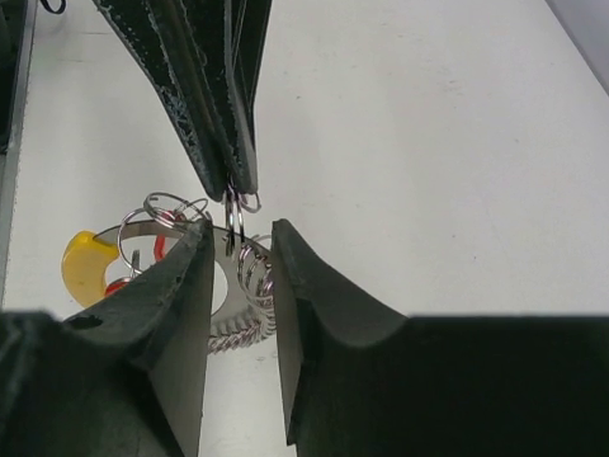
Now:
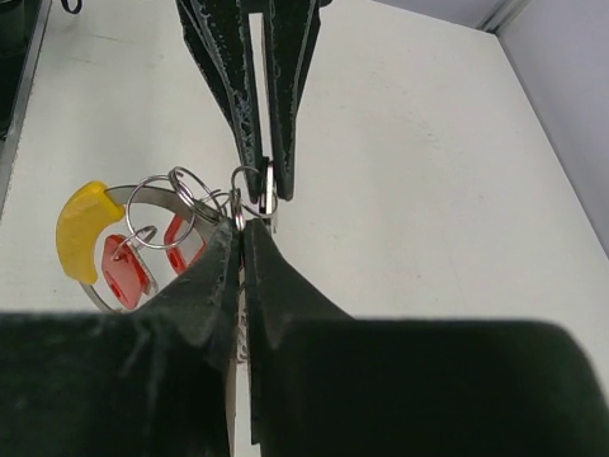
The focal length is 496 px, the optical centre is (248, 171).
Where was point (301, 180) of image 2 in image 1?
[315, 151]
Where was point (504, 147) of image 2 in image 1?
[538, 83]
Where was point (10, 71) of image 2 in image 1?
[3, 83]
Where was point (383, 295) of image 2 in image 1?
[416, 260]
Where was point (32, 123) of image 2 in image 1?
[30, 133]
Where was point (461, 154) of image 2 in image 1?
[489, 97]
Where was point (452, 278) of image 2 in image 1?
[491, 233]
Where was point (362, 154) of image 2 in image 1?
[379, 113]
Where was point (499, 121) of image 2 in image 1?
[530, 54]
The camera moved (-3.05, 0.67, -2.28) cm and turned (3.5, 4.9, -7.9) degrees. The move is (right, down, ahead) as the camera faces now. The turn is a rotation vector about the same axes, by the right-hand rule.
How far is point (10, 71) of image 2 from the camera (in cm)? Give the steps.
Match in image 1: (3, 83)
Lens distortion: small
With the camera's turn undone = (3, 83) rotated by (-3.5, -4.9, 7.9) degrees = (-36, 74)
Shift in x = -36 − 10 = -46 px
Pixels from centre = -36 − 248 = -284 px
Depth = (focal length × move right − pixels from centre × move ahead) ÷ shift = (496 × (-3.05) − (-284) × (-2.28)) ÷ (-46) = (-1512.8 − 647.52) ÷ (-46) = -2160.32 ÷ (-46) = 47.0 cm
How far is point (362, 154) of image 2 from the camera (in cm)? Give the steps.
Match in image 1: (379, 113)
Lens distortion: small
With the camera's turn undone = (379, 113) rotated by (-3.5, -4.9, 7.9) degrees = (339, 159)
Shift in x = 339 − 362 = -23 px
Pixels from centre = 339 − 248 = 91 px
Depth = (focal length × move right − pixels from centre × move ahead) ÷ shift = (496 × (-3.05) − 91 × (-2.28)) ÷ (-23) = (-1512.8 − (-207.48)) ÷ (-23) = -1305.32 ÷ (-23) = 56.8 cm
